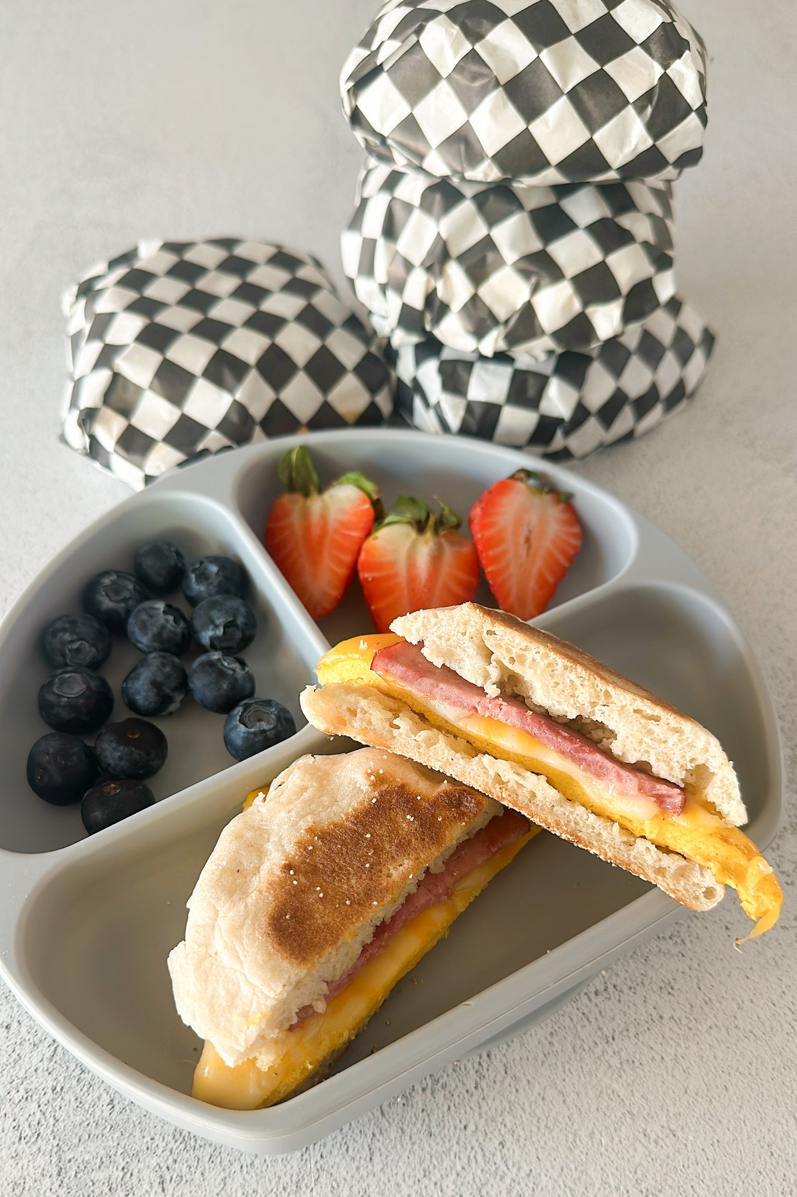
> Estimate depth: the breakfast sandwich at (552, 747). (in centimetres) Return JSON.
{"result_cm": 26.4}
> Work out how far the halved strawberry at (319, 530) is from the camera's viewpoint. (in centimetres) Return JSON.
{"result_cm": 33.1}
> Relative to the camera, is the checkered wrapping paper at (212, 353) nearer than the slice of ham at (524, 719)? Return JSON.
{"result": false}
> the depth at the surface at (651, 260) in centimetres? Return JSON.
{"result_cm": 32.6}
